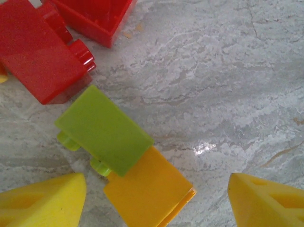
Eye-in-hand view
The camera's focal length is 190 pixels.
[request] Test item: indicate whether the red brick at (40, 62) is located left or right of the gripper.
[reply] left
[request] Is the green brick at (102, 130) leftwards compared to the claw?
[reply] yes
